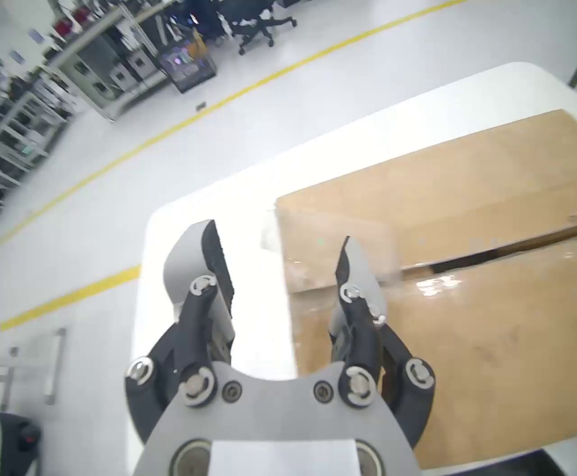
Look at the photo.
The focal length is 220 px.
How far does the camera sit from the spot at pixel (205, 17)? About 2.44m from the camera.
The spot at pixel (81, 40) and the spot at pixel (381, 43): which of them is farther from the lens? The spot at pixel (81, 40) lies farther out.
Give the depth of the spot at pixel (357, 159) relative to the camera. 0.43m, roughly.
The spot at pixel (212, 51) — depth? The spot at pixel (212, 51) sits about 2.59m away.
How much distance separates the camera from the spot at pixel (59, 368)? Its depth is about 1.26m.
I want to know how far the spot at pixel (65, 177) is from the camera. Around 2.56m.
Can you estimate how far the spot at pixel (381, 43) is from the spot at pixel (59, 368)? About 3.28m apart.
